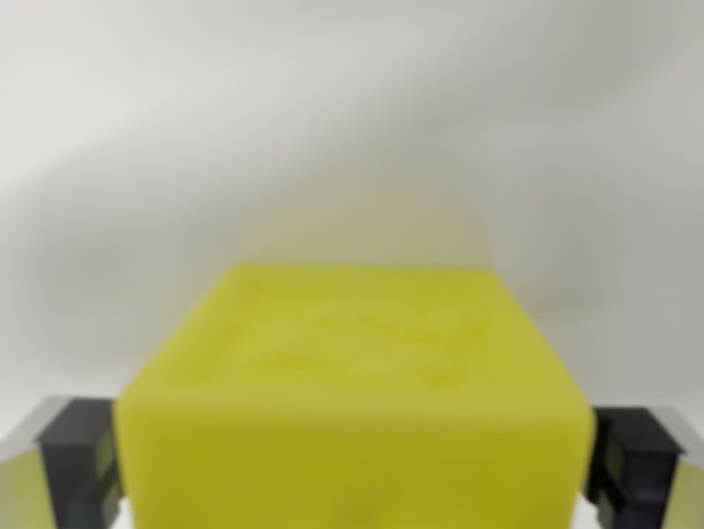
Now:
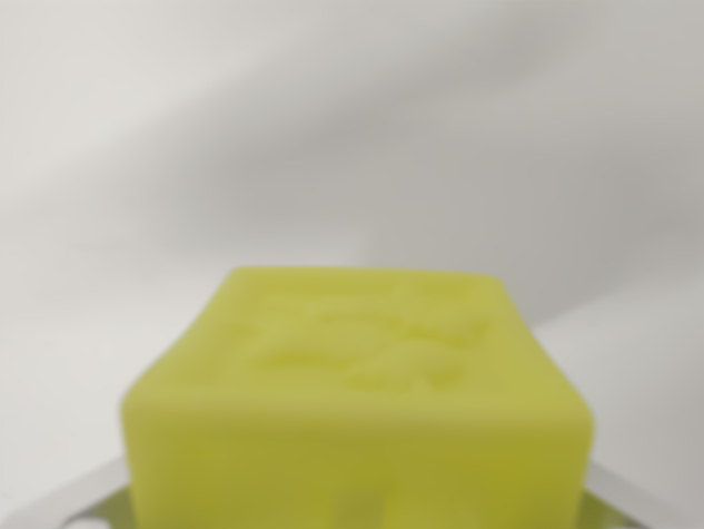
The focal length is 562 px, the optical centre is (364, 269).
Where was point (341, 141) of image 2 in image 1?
[328, 161]
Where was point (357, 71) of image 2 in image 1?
[351, 56]
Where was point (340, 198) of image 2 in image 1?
[327, 244]
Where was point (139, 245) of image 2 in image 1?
[35, 310]
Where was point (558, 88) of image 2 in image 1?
[657, 81]
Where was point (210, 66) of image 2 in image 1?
[128, 47]
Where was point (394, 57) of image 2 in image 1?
[407, 33]
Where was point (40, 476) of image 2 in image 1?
out of view
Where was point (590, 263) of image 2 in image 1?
[691, 337]
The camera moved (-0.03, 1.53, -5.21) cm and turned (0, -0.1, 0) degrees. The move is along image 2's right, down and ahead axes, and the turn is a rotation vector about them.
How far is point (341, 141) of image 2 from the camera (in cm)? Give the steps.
Match in image 1: (328, 161)
Lens distortion: small
Without the rotation = (328, 161) rotated by (0, 0.1, 0) degrees = (329, 161)
Shift in y = 161 − 141 = 20 px
Pixels from centre = 161 − 269 = -108 px
Depth = (focal length × move down − pixels from centre × move ahead) / shift = (562 × 1.53 − (-108) × (-5.21)) / 20 = (859.86 − 562.68) / 20 = 297.18 / 20 = 14.9 cm
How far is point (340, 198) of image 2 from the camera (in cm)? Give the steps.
Match in image 1: (327, 244)
Lens distortion: small
Without the rotation = (327, 244) rotated by (0, 0.1, 0) degrees = (328, 244)
Shift in y = 244 − 198 = 46 px
Pixels from centre = 244 − 269 = -25 px
Depth = (focal length × move down − pixels from centre × move ahead) / shift = (562 × 1.53 − (-25) × (-5.21)) / 46 = (859.86 − 130.25) / 46 = 729.61 / 46 = 15.9 cm
